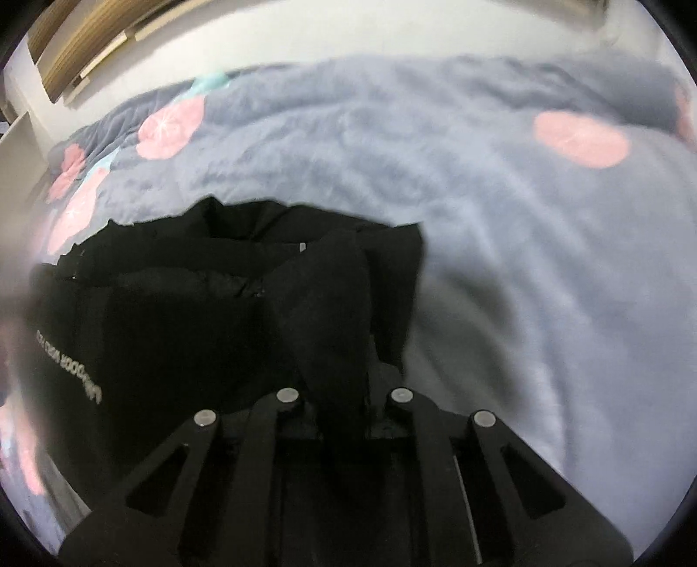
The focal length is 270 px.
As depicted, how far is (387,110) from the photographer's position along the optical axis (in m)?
0.316

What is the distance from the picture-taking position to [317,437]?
69 millimetres

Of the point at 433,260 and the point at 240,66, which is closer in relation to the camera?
the point at 433,260

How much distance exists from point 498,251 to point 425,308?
8.7 centimetres

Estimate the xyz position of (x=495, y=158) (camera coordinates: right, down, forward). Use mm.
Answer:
(169, -144, 244)

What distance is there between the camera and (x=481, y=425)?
65 mm

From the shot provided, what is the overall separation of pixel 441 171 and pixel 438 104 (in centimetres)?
14.7

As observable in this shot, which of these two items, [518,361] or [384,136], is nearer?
[518,361]

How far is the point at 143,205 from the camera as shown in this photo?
32.4 centimetres

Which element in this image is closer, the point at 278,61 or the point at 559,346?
the point at 559,346

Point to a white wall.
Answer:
(304, 39)

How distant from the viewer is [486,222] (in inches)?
8.88

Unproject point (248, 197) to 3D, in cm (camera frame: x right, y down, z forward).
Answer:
(-11.5, -10.6, 29.5)

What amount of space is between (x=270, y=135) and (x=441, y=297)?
0.324 metres

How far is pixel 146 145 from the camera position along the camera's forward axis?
0.400 m

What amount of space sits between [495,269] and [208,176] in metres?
0.367

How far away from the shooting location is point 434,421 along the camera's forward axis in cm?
6.9

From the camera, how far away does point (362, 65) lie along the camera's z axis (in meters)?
0.368
